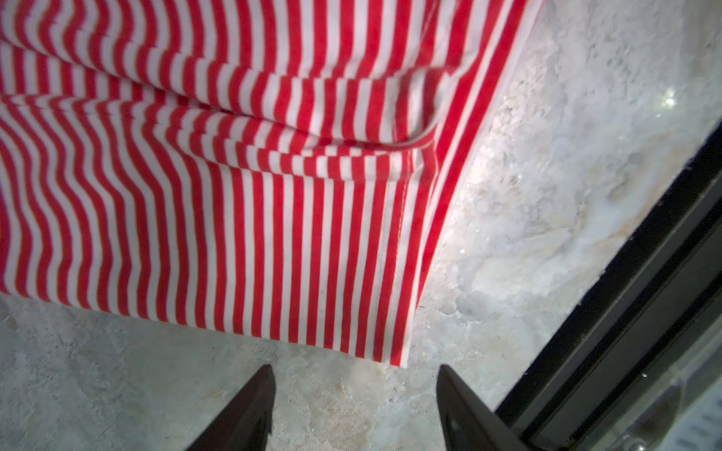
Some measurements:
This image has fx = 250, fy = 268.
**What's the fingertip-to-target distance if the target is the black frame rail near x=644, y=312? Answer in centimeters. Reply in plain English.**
Straight-line range from the fingertips to the black frame rail near x=644, y=312: 16.4 centimeters.

